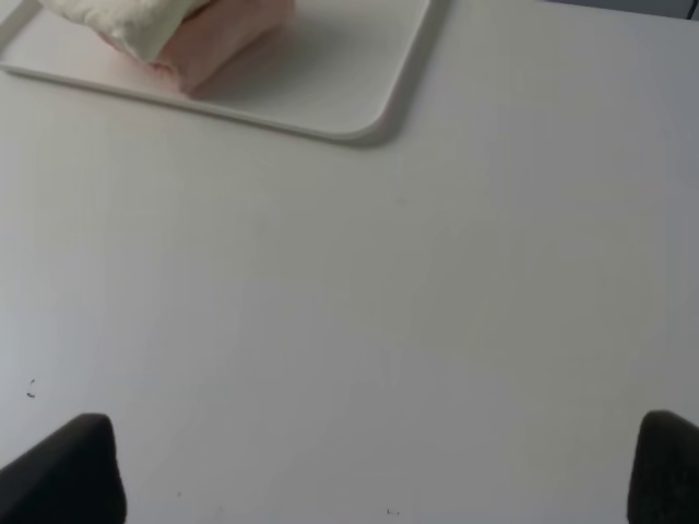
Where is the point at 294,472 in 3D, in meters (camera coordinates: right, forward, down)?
(-0.032, 0.374, 0.117)

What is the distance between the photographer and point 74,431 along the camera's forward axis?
0.11 metres

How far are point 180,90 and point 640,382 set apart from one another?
0.41m

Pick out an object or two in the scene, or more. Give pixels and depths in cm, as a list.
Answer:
- pink towel (224, 37): 56.5 cm
- tray (340, 76): 57.7 cm

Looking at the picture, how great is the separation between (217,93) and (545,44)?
0.28 m

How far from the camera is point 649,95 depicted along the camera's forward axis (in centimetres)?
53.9

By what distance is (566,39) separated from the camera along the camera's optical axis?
0.58m

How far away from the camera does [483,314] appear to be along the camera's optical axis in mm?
428

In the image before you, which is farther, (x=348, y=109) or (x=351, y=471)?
(x=348, y=109)

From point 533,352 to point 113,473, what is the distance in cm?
33.3

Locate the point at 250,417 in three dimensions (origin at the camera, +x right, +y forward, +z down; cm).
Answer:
(-5.9, 39.2, 9.0)

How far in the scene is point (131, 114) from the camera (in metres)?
0.55

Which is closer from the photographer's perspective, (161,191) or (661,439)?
(661,439)

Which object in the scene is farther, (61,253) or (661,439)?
(61,253)

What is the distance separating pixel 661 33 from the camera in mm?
584

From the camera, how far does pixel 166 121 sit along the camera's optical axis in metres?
0.54

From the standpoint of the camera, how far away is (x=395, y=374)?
0.40m
